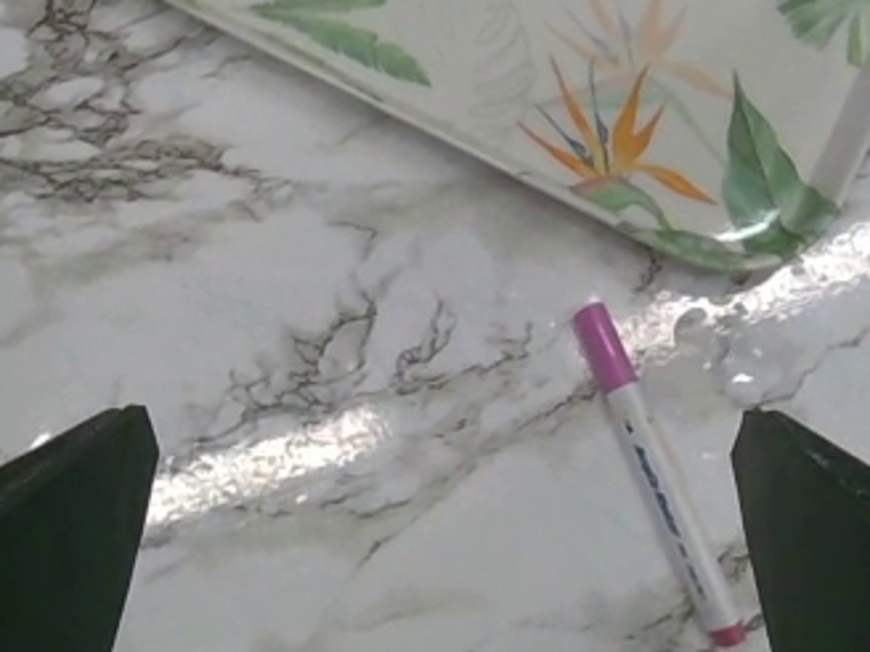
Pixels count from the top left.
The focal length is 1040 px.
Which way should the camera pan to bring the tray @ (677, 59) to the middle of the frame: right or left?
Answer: Right
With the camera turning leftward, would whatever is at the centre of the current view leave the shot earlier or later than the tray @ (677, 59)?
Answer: Later
